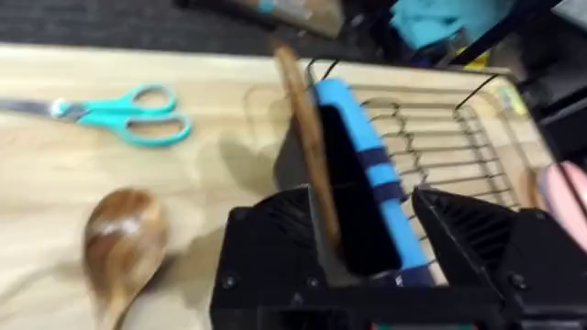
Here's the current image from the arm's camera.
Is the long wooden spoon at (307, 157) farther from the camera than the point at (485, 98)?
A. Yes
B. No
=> B
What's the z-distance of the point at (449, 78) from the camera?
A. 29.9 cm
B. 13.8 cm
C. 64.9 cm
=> C
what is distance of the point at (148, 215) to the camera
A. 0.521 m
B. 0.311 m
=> B
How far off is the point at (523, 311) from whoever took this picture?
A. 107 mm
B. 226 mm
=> A
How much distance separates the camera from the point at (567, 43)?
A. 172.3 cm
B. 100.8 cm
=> A
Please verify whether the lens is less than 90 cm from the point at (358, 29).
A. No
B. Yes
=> A
